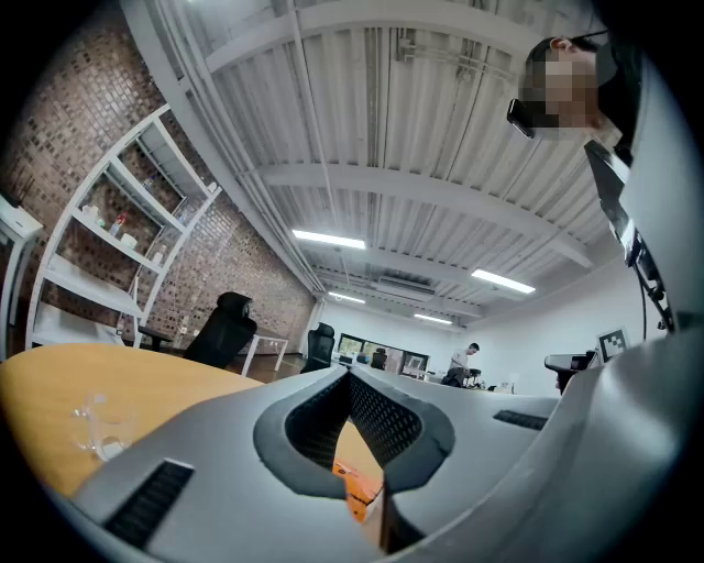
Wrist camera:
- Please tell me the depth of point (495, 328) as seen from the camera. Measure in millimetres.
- 3409 millimetres.
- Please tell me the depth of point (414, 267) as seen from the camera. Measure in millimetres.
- 3056 millimetres.
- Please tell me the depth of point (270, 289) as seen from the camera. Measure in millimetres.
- 3454 millimetres.
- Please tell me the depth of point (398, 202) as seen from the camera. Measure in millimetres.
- 2116 millimetres.
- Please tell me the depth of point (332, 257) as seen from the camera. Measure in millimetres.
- 4132 millimetres.
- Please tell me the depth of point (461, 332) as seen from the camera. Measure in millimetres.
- 4882 millimetres.
